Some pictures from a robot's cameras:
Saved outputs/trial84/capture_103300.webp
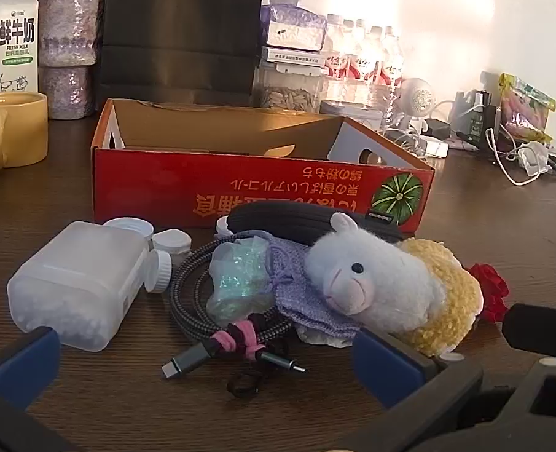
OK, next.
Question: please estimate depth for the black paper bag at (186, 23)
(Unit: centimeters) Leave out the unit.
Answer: 68.3

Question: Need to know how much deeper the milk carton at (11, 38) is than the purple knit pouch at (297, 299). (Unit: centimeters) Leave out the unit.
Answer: 31.0

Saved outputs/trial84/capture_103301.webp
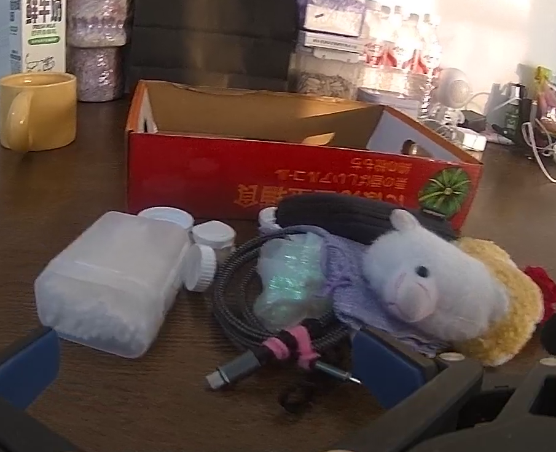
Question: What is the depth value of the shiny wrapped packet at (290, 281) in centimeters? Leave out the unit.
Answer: 24.6

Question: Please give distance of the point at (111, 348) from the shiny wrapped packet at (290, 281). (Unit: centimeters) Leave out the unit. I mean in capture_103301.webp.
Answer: 10.1

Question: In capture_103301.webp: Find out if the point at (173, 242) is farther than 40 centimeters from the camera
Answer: no

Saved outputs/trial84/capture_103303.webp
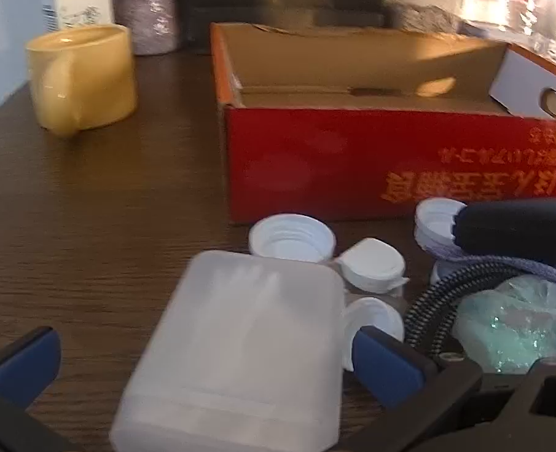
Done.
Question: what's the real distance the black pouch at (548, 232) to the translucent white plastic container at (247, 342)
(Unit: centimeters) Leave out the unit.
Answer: 13.2

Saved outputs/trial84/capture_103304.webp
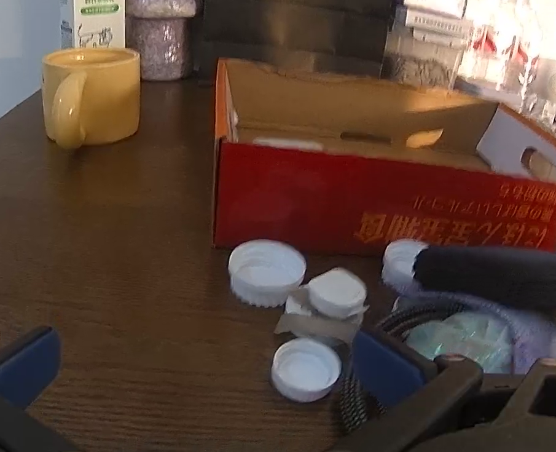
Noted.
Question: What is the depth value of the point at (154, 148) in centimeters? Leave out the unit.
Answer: 40.3

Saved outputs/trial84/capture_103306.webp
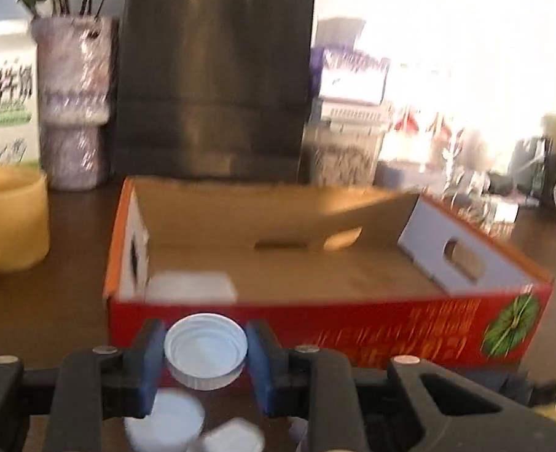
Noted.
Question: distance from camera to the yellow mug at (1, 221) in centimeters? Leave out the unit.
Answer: 34.0

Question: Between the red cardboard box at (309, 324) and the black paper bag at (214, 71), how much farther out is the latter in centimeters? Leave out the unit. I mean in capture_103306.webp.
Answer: 32.1

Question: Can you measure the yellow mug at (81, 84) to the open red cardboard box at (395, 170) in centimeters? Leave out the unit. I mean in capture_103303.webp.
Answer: 25.5

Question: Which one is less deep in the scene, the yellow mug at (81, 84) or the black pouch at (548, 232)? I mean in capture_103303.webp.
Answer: black pouch

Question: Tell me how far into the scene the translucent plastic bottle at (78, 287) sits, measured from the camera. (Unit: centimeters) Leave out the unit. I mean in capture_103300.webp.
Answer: 23.4

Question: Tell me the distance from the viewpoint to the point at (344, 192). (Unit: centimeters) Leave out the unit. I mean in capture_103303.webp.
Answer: 25.0

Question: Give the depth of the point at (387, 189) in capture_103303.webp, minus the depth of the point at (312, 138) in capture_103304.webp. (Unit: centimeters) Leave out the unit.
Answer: -21.7

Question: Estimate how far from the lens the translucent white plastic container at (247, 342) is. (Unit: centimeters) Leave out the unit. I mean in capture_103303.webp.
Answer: 14.1

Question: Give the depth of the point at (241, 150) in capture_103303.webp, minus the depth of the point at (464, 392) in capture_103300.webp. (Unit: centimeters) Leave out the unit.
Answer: 14.5

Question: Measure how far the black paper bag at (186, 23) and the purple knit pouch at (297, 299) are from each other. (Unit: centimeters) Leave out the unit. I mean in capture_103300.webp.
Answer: 58.9

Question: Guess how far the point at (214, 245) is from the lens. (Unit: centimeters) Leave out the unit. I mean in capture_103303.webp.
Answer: 24.4

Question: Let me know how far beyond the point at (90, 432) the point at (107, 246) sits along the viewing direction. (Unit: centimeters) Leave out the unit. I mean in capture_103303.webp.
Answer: 9.1

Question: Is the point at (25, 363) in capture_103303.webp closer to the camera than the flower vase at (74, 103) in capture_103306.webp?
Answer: yes

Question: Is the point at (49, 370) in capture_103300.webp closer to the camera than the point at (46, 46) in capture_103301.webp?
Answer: yes

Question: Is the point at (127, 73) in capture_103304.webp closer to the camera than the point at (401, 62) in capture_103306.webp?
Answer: yes

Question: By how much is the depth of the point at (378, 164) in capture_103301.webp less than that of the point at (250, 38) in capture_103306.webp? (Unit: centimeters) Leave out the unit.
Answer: 19.0

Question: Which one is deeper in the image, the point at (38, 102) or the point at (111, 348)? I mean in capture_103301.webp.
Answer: point at (38, 102)

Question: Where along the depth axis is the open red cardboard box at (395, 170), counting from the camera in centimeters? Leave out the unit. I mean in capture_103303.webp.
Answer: 24.6

